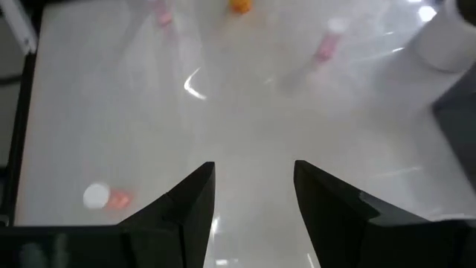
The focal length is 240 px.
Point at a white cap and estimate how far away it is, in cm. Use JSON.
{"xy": [97, 194], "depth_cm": 32.4}
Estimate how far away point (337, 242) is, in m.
0.072
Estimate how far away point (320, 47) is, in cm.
38.6
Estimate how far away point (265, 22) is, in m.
0.419
